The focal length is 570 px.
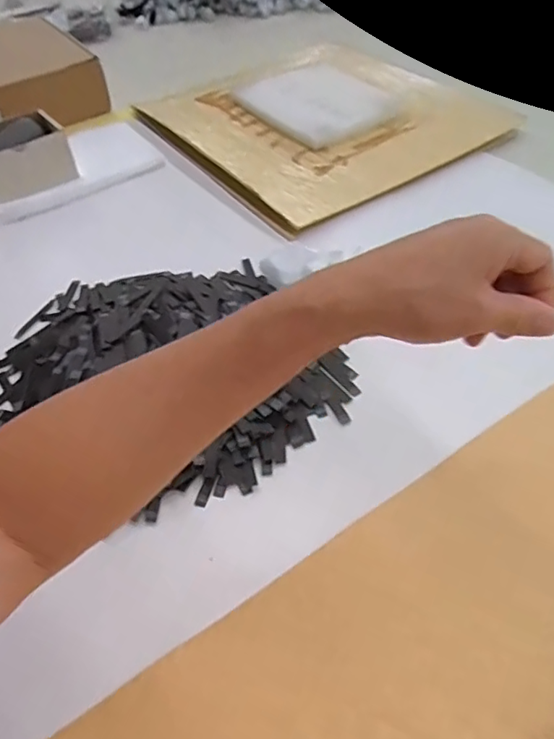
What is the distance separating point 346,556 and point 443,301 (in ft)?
0.714

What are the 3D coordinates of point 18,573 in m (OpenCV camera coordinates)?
(-0.130, 0.102, 0.288)

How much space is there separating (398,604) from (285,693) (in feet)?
0.306

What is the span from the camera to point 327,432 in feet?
1.609

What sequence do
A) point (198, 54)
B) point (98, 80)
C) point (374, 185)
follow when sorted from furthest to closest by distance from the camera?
point (198, 54) → point (98, 80) → point (374, 185)

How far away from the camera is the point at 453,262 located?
0.280 metres

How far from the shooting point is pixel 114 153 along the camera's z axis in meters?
0.786

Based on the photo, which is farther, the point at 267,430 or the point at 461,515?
the point at 267,430

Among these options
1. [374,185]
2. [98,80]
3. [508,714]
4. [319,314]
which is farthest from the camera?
[98,80]

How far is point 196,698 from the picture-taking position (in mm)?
362

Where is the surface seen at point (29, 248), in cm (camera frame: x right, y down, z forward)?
(-31.8, -15.5, 73.7)

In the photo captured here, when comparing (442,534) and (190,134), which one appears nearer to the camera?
(442,534)

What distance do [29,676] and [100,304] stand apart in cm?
35.0

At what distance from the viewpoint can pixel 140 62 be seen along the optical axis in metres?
1.101

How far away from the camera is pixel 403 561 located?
1.331 ft

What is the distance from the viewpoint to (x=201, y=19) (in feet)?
3.830

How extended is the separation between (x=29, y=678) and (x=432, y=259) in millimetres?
360

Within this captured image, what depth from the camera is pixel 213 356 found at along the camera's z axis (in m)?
0.290

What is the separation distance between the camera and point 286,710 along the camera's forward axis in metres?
0.357

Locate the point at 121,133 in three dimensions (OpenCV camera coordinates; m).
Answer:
(-0.217, -0.330, 0.803)

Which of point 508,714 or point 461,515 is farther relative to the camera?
point 461,515

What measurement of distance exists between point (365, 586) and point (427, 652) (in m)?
0.056

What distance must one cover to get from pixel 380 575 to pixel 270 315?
22.1 centimetres
